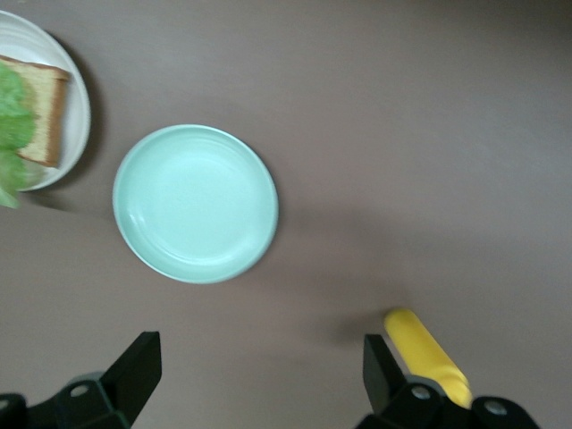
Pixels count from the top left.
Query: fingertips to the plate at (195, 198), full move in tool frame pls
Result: Left: 0.106 meters, then up: 0.049 meters, then forward: 0.289 meters
